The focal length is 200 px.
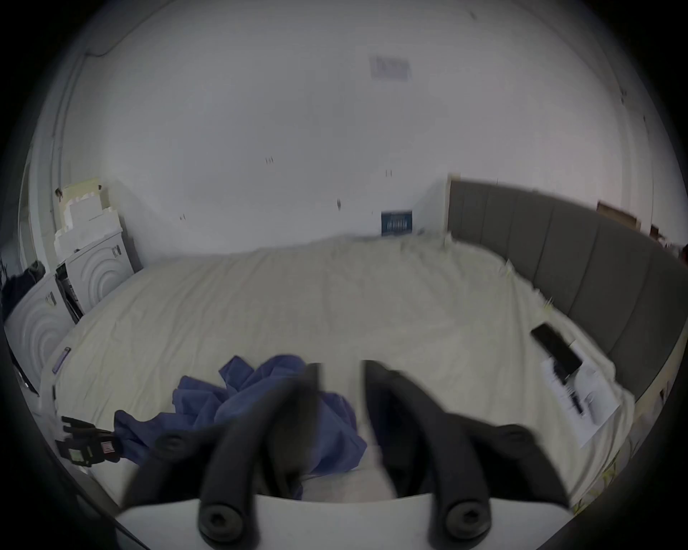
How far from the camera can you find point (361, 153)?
35.94 inches

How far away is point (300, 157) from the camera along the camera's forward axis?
905 mm

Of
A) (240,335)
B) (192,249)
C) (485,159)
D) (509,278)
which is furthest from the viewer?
(192,249)

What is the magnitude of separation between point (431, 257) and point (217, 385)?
0.740 meters

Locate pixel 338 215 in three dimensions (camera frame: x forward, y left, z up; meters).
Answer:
(1.052, 0.035, 0.318)

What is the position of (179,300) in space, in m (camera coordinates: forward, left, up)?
(0.569, 0.591, -0.091)

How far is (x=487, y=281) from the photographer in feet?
1.684

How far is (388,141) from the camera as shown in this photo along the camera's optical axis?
34.84 inches

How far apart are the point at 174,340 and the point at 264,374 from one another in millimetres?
317

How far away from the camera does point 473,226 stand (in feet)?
2.406

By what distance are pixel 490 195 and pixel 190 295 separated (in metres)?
1.171

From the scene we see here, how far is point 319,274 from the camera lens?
0.673 meters

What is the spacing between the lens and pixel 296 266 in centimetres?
74.9

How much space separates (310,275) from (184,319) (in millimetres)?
433

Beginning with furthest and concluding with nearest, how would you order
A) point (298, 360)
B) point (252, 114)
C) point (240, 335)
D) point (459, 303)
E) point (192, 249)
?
point (192, 249), point (252, 114), point (459, 303), point (240, 335), point (298, 360)

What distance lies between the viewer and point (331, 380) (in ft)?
1.055

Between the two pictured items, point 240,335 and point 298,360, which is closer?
point 298,360

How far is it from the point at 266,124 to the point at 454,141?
1016 mm

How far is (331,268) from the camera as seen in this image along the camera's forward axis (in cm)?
70.8

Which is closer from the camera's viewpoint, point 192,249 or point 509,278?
point 509,278

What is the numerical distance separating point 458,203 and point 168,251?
1786mm

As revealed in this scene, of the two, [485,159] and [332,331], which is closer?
[332,331]

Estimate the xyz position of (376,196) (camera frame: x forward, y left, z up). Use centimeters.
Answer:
(101.5, -16.5, 41.5)
